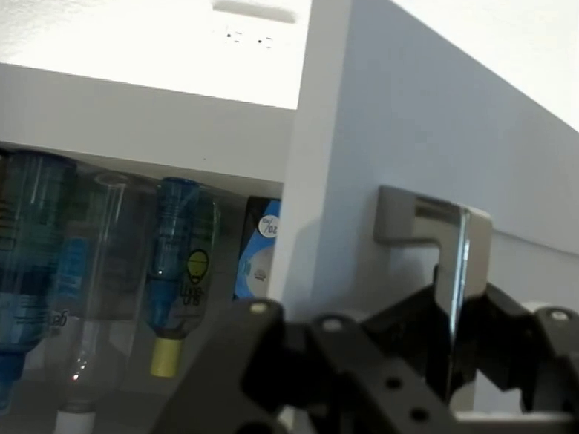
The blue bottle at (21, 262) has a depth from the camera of 17.4 in.
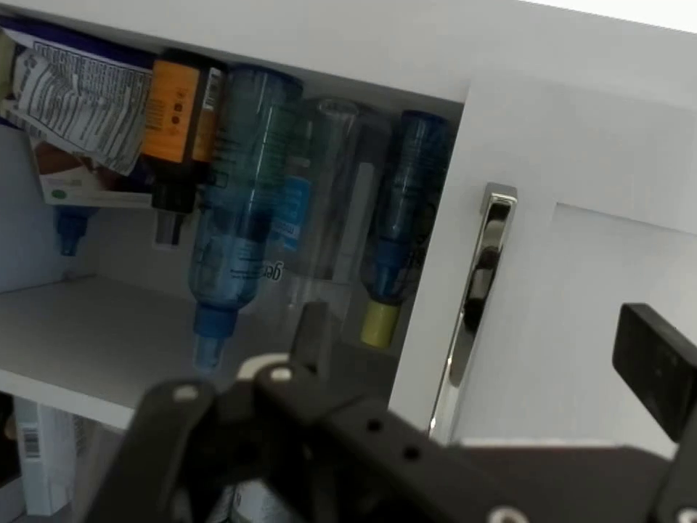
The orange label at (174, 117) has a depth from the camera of 12.9 in.
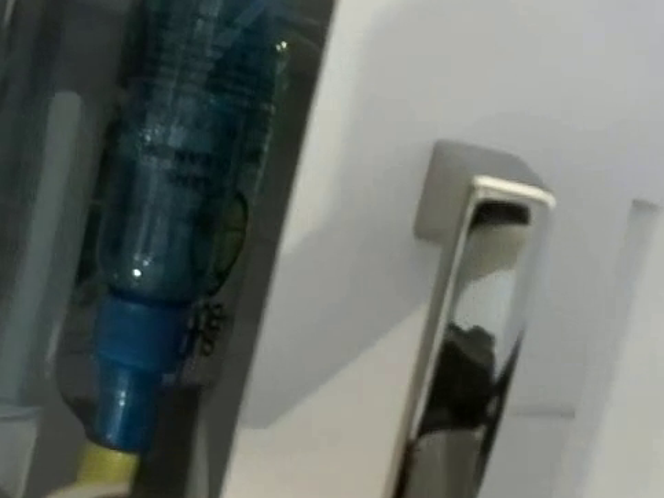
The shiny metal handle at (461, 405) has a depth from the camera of 5.8 in.
